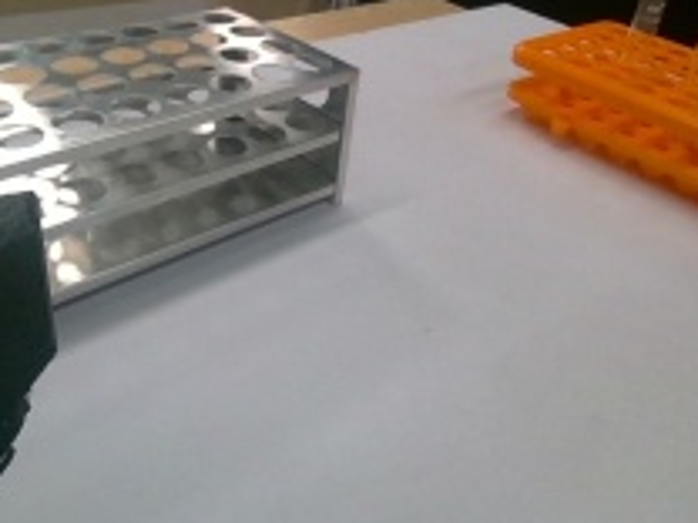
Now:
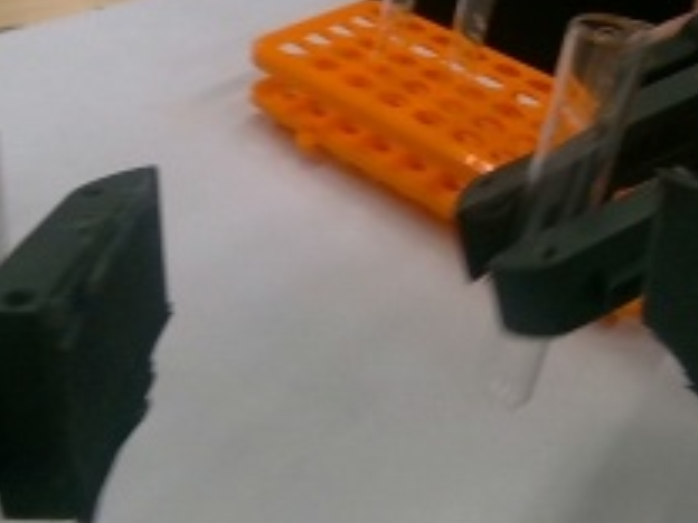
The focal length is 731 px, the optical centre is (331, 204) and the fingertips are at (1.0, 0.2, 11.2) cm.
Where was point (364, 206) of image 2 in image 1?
[613, 179]
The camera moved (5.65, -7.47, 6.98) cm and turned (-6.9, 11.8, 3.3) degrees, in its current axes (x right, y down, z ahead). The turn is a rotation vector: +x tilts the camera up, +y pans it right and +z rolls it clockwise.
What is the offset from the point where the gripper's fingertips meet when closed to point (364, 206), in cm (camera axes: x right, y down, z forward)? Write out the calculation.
Same point in image 1: (613, 179)
Lens distortion: small
With the camera's turn undone = (613, 179) rotated by (6.9, -11.8, -3.3) degrees = (449, 82)
Shift in y = 82 - 206 = -124 px
Pixels from centre = 82 - 204 = -122 px
Depth = (focal length * move down - pixels from centre * move ahead) / shift = (731 * (-7.47) - (-122) * 6.98) / (-124) = (-5460.57 - (-851.56)) / (-124) = -4609.01 / (-124) = 37.2 cm
Right of the camera = (x - centre x) * depth / focal length = (364 - 331) * 37.2 / 731 = 1.7 cm
Down from the camera = (y - centre y) * depth / focal length = (206 - 204) * 37.2 / 731 = 0.1 cm
From the fingertips = (right, down, depth) - fingertips = (1.7, 0.1, 37.2) - (1.0, 0.2, 11.2) = (0.7, -0.1, 26.0) cm
Is that point where the fingertips would close? no
